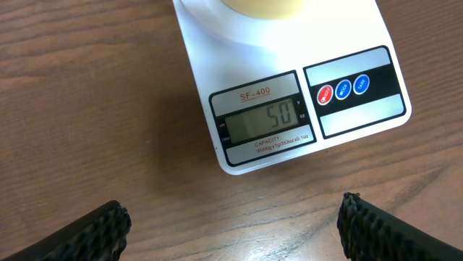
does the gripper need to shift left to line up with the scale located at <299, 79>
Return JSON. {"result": false}
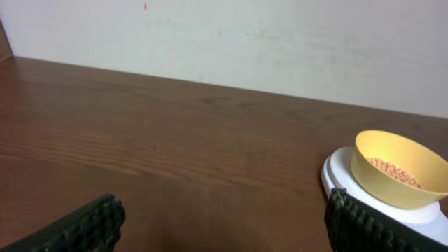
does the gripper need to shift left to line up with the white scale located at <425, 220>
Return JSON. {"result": false}
